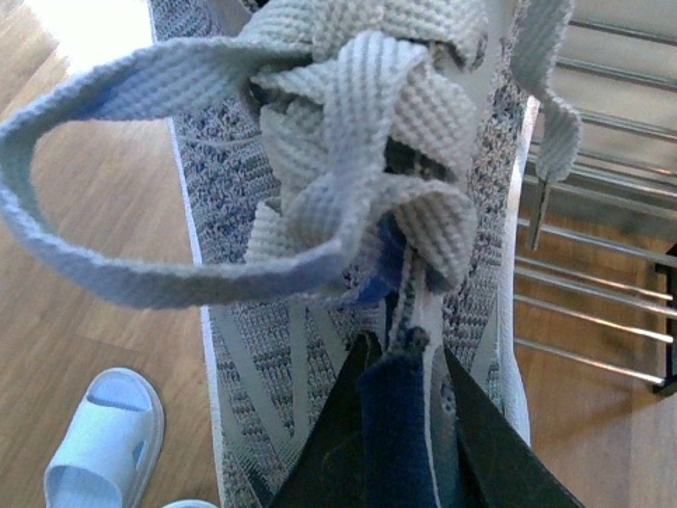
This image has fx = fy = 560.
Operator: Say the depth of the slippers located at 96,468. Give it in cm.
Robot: It's roughly 53.4 cm from the lens.
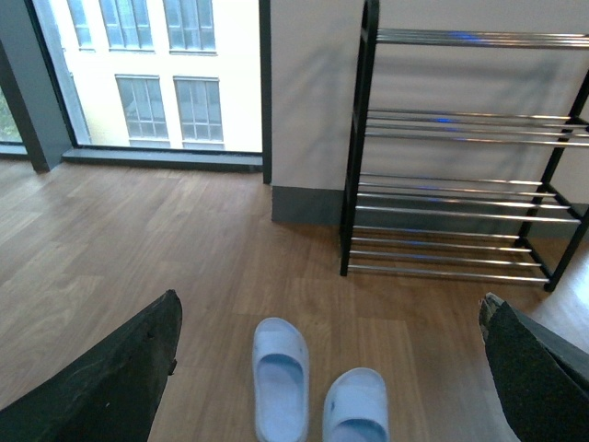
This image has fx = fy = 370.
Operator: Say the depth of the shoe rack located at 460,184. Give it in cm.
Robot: It's roughly 95.5 cm from the lens.
